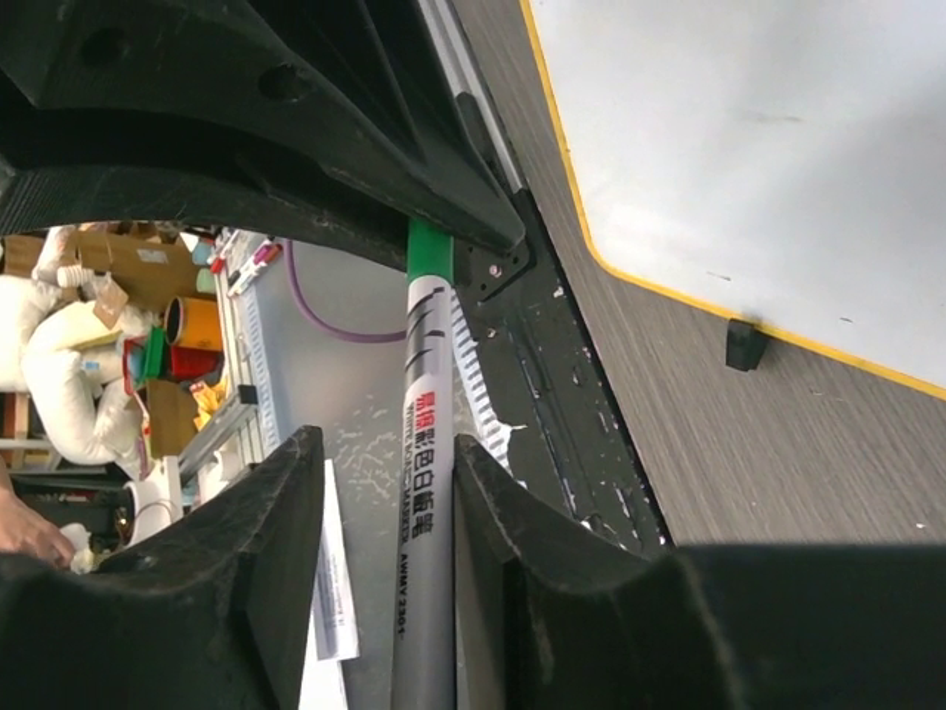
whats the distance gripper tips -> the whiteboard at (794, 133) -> About 23.5 centimeters straight-line.
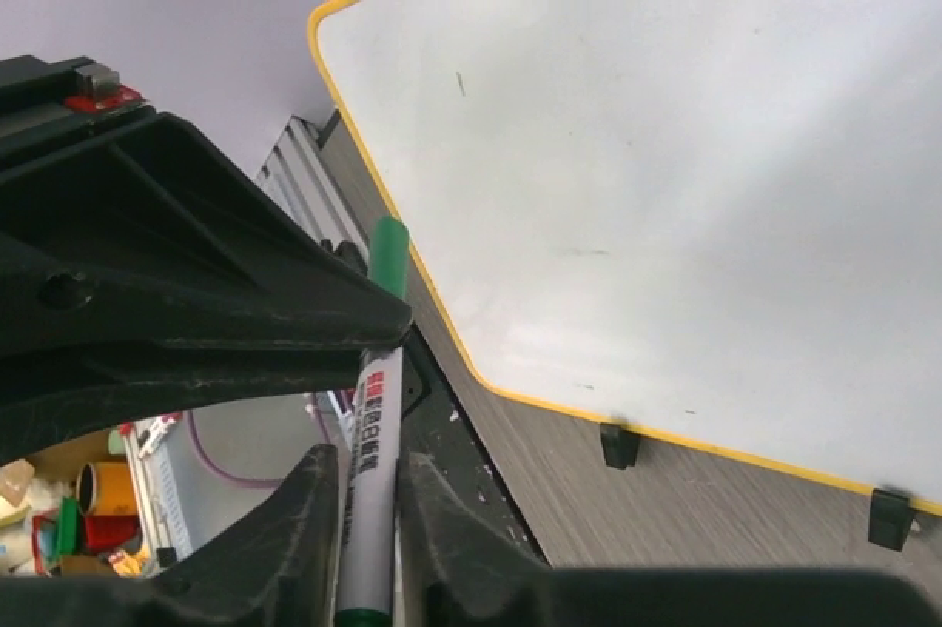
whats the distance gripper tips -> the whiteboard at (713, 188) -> About 19.7 centimeters straight-line.
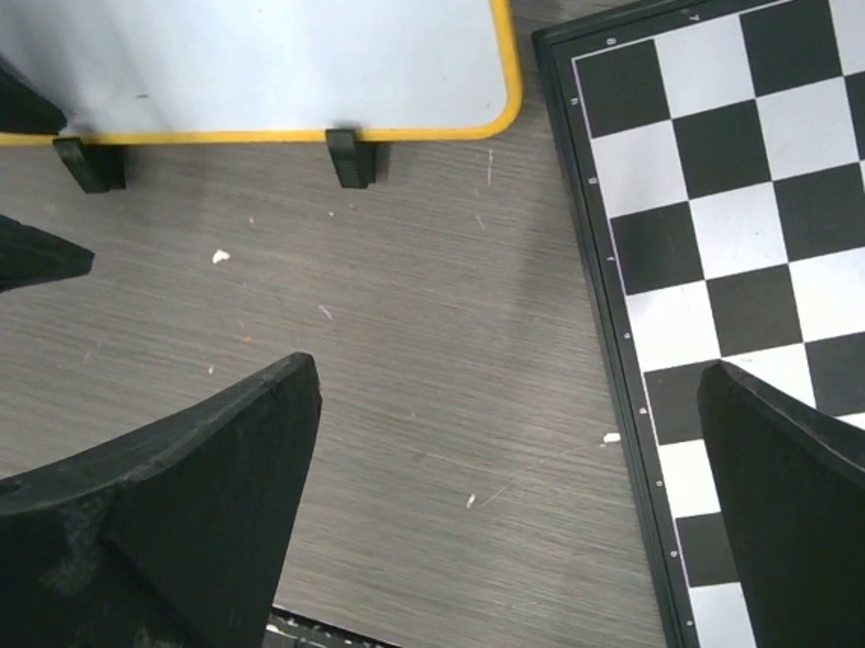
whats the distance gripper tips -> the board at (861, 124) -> About 20.7 centimeters straight-line.
